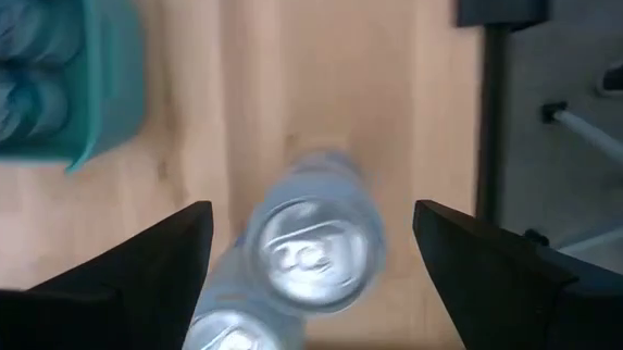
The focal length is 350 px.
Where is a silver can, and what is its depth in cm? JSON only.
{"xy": [314, 248], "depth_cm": 15.0}
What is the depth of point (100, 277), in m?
0.062
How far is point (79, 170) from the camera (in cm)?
29.3
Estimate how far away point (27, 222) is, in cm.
30.8
